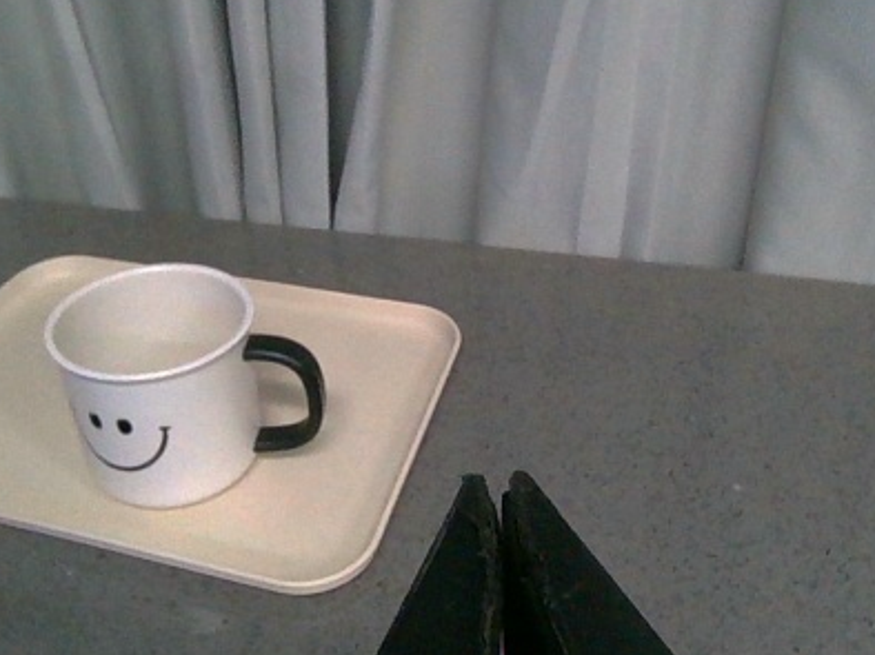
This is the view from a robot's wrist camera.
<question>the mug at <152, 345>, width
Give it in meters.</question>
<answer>0.105 m</answer>
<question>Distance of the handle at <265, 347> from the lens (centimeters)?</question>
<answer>42.0 cm</answer>
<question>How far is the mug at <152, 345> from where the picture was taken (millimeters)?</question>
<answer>474 mm</answer>
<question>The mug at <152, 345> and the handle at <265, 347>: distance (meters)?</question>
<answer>0.089 m</answer>
